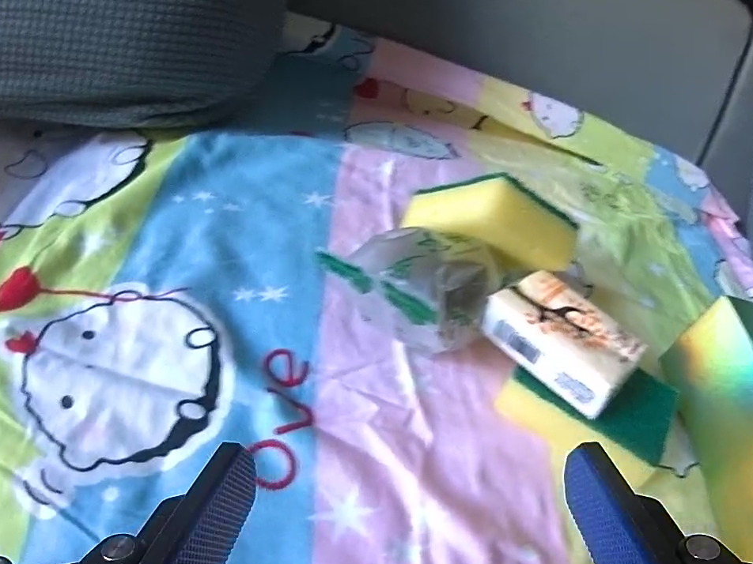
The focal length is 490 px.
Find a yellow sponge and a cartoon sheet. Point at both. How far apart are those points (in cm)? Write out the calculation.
Yellow sponge: pixel (497, 212), depth ≈ 22.5 cm
Cartoon sheet: pixel (32, 322), depth ≈ 18.5 cm
Offset in the image plane ≈ 23.2 cm
Depth offset = 22.5 − 18.5 = 4.0 cm
Distance = √(offset in the image plane² + depth offset²) = √(23.2² + 4.0²) = 23.5 cm
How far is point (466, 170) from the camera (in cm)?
39.1
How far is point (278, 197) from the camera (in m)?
0.311
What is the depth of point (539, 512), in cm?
21.2
